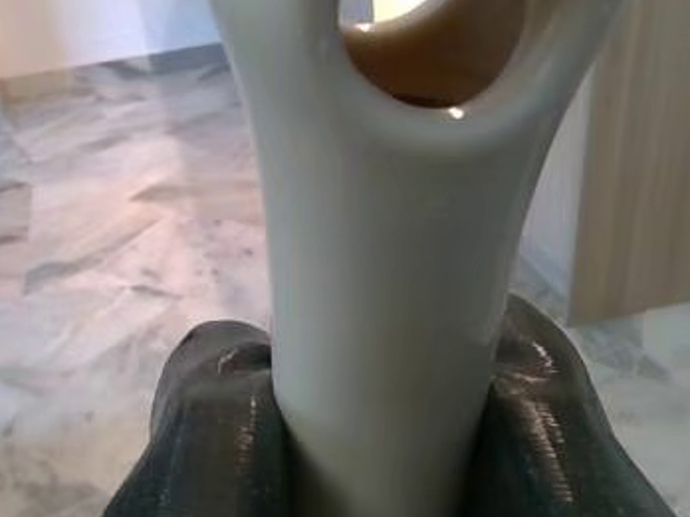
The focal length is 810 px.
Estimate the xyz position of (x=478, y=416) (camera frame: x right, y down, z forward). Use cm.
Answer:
(1.2, 1.5, 7.6)

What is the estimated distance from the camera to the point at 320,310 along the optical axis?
0.216 ft

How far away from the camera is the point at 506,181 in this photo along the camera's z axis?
0.063 meters

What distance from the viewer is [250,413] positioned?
0.073 metres

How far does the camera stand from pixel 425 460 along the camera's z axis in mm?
73

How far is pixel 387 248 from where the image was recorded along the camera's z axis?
62 millimetres

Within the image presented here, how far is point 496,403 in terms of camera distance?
7.7 cm

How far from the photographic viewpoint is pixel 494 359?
0.075 m

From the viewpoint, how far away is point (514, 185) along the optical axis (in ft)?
0.211

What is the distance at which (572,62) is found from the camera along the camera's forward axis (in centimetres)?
6.8
